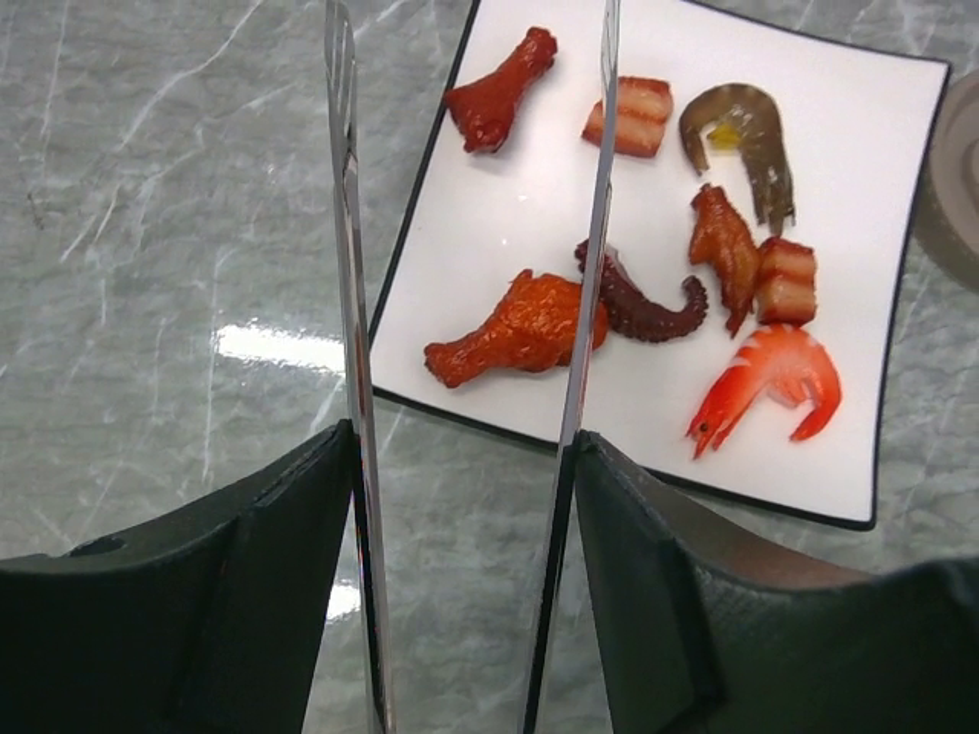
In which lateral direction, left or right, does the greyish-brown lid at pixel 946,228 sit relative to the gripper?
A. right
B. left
A

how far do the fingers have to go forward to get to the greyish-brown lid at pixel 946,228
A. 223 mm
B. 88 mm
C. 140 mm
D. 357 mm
C

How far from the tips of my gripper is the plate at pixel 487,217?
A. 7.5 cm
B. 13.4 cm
B

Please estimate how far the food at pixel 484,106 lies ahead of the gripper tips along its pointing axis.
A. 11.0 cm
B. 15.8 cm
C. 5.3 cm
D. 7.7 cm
B

